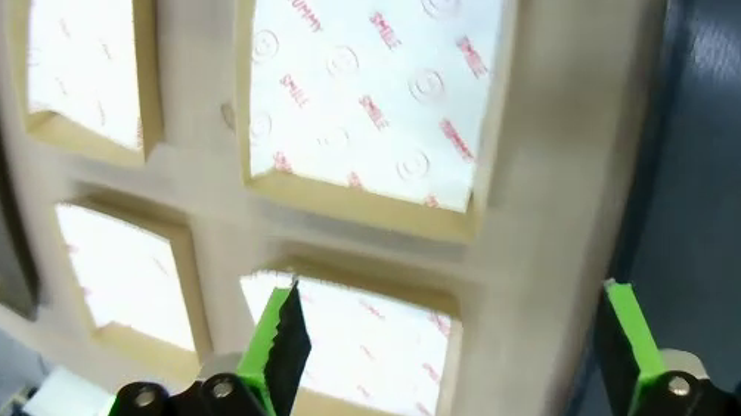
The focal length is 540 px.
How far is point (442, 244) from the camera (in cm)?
30.2
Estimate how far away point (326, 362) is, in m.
0.360
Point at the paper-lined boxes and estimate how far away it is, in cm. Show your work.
Position in the image: (372, 73)
Edges: (238, 53), (507, 89)
Size in the image = sqrt((507 - 238)**2 + (89 - 53)**2) = 271 px
Real size ~ 13.8 cm
Distance = focal length * real size / size in the image = 540 * 13.8 / 271 = 27.5 cm
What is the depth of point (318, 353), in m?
0.357
